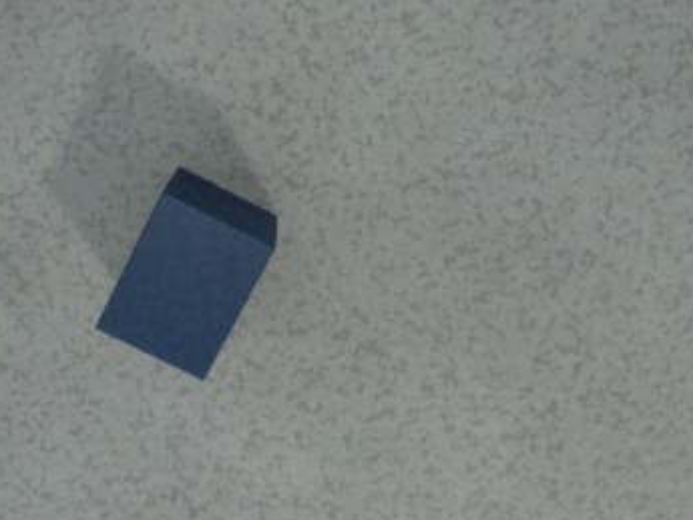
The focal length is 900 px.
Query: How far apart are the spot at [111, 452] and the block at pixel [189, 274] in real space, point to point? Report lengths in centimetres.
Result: 8.6 centimetres
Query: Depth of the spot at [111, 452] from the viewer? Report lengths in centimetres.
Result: 28.6 centimetres
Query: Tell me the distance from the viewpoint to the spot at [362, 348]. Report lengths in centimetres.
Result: 28.2 centimetres
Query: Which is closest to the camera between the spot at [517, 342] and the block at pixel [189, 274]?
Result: the block at pixel [189, 274]
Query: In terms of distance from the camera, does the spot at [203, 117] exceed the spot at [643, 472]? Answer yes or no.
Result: no
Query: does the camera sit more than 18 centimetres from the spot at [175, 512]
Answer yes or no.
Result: yes
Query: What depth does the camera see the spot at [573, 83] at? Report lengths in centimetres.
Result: 26.5 centimetres
